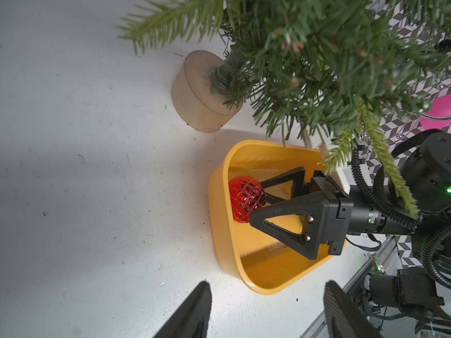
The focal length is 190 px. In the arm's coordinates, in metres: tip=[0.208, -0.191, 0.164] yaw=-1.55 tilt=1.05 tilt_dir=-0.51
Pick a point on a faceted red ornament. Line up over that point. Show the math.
Faceted red ornament: pixel (246, 199)
Where the gripper would land: (161, 269)
Gap right in the image ≈ 0.069 m
Gap up in the image ≈ 0.071 m
Image right, in the arm's axes = (cos(yaw), sin(yaw)) = (cos(-1.55), sin(-1.55)) = (0.021, -1.000)
Image up, in the arm's axes = (-sin(yaw), cos(yaw)) = (1.000, 0.021)
Move = gap right × image right + gap up × image up = 0.069 × (0.021, -1.000) + 0.071 × (1.000, 0.021) = (0.072, -0.068) m
New position = tip + move = (0.208, -0.191) + (0.072, -0.068) = (0.280, -0.259) m
Distance to move = √(0.072² + (-0.068)²) = 0.099 m
Lined up to begin with (within 0.02 m)? 0.099 ≥ 0.02, so no
